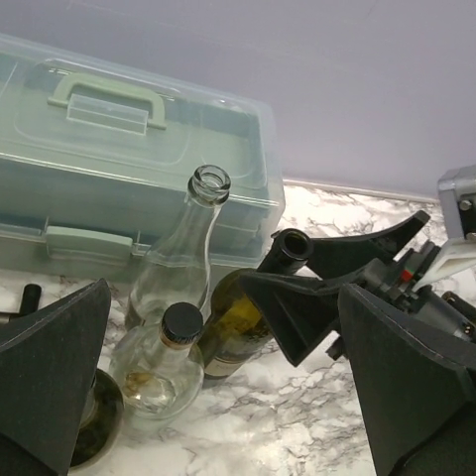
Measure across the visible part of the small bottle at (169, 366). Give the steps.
Actual size: about 8.2 cm
Edge pixels: (110, 368), (201, 366)
Size in the image = sqrt((201 - 110)^2 + (368 - 366)^2) = 91 px
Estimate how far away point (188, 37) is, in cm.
51.5
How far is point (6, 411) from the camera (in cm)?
8.4
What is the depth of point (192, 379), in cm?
34.6
